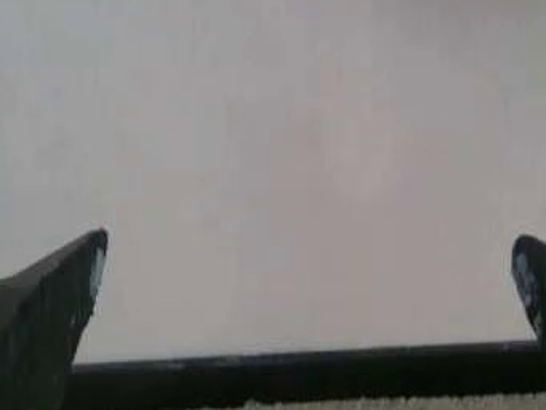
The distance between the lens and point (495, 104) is 464 mm.
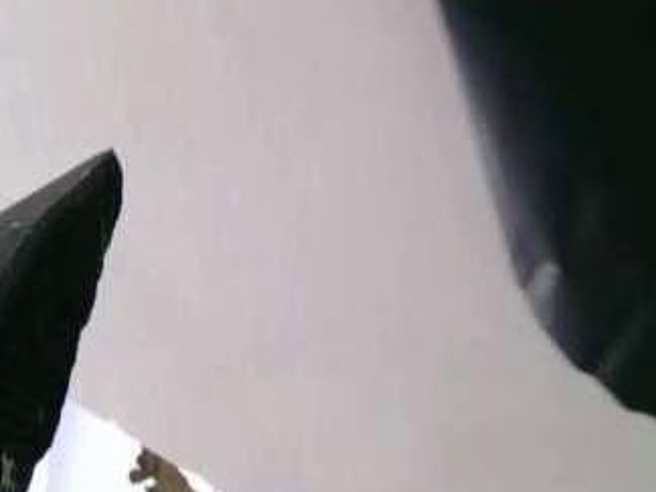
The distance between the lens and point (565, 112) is 247 mm.
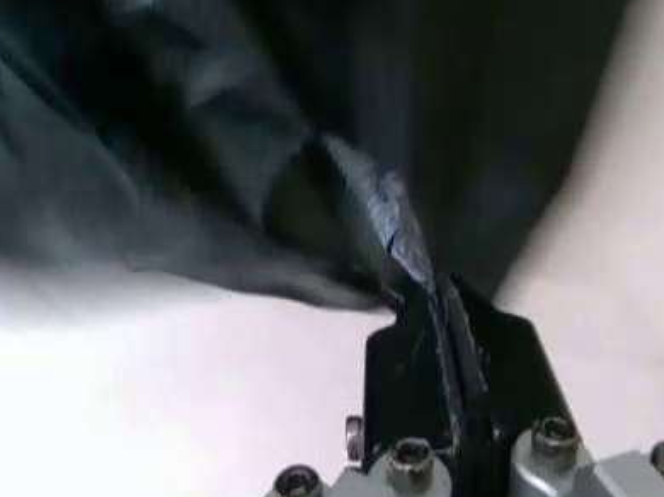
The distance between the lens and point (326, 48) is 251 mm.
